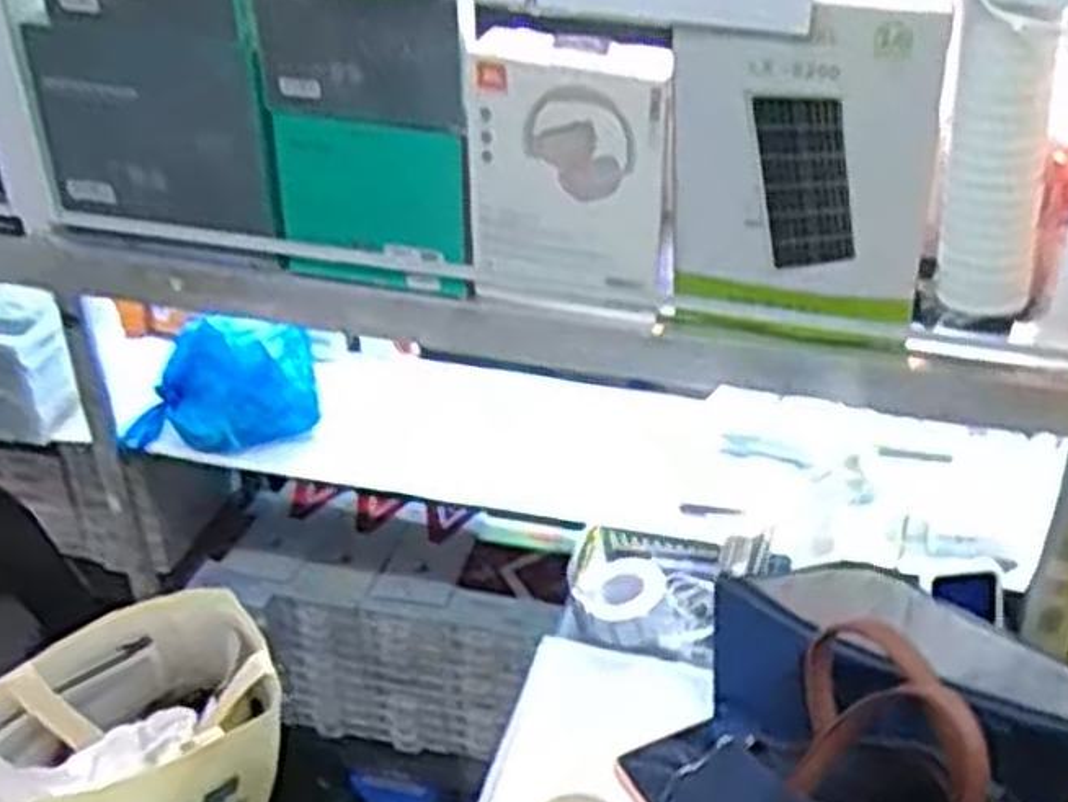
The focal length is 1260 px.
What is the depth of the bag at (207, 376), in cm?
129.8
